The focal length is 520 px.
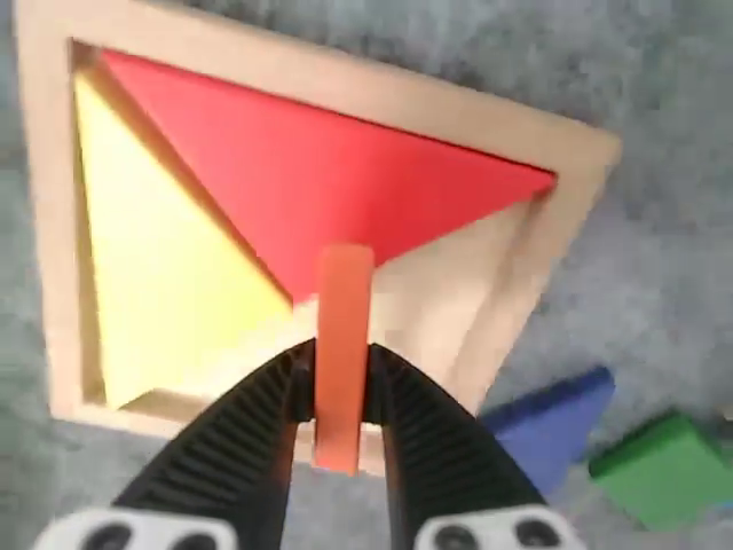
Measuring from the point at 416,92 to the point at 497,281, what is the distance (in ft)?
0.179

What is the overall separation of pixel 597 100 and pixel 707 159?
3.1 centimetres

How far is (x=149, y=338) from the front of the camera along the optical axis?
14.1 cm

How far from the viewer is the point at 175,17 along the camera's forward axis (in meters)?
0.098

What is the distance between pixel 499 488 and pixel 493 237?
0.211 feet

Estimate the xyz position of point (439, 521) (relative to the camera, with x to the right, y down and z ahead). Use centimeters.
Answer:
(1.1, 3.7, 7.6)

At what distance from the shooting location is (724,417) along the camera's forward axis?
6.54 inches

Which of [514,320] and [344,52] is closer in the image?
[344,52]

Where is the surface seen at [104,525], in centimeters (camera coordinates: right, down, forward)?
(-3.5, 3.5, 7.2)

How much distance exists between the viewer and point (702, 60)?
10.8 centimetres

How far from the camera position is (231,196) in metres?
0.116

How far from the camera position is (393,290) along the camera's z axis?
0.456 ft

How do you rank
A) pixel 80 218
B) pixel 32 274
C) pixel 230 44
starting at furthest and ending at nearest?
pixel 32 274
pixel 80 218
pixel 230 44

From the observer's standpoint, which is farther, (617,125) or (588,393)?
(588,393)

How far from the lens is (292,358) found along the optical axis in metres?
0.117

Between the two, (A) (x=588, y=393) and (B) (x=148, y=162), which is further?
(A) (x=588, y=393)

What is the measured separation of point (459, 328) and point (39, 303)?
12.0 cm

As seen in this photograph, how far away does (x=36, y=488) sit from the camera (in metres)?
0.199

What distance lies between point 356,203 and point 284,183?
0.054ft

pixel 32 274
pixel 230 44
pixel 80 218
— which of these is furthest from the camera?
pixel 32 274

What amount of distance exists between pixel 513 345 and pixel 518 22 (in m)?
0.088

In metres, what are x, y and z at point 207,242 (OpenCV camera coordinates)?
(-0.036, -0.006, 0.123)

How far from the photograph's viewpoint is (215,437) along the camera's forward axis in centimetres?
9.2
